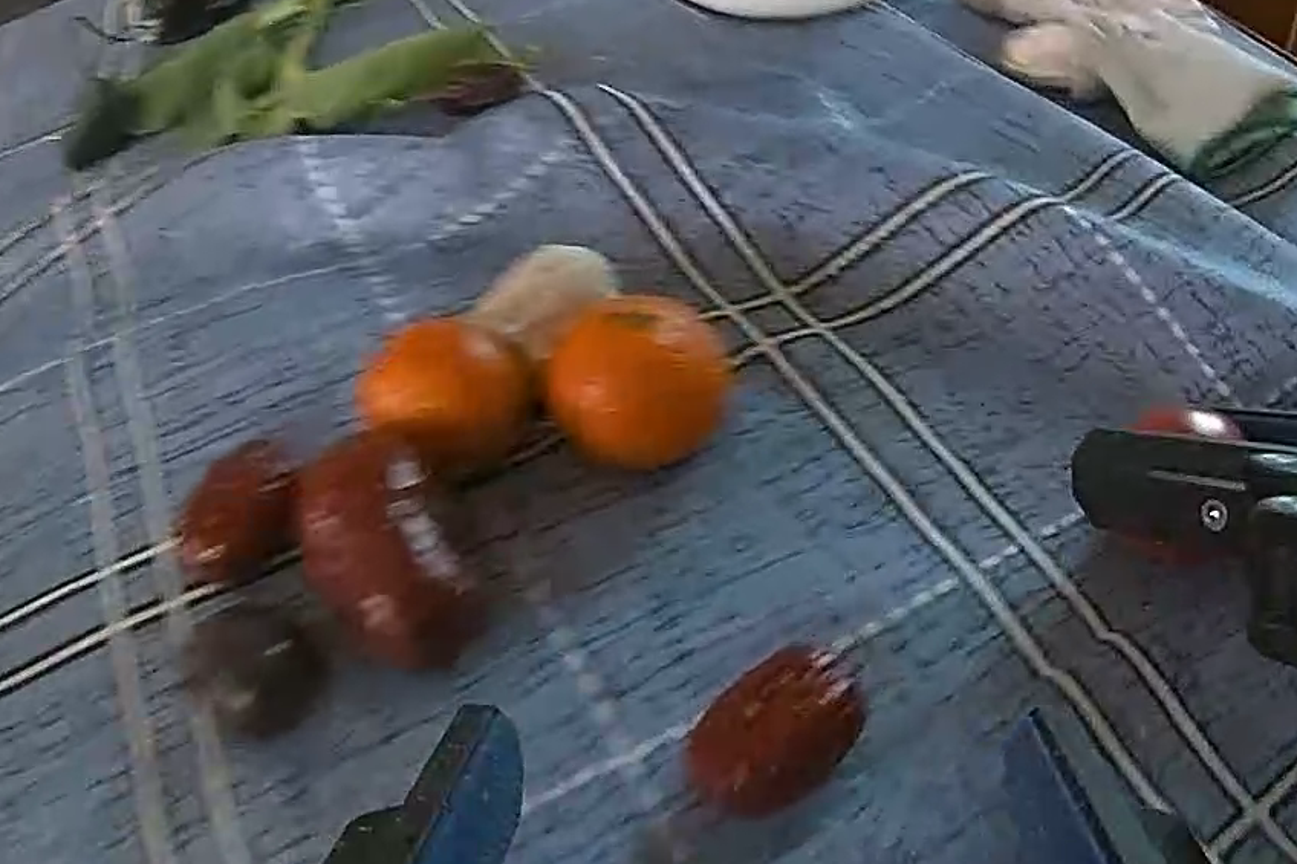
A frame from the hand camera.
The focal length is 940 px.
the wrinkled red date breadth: 0.02 meters.
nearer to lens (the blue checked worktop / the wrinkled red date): The wrinkled red date.
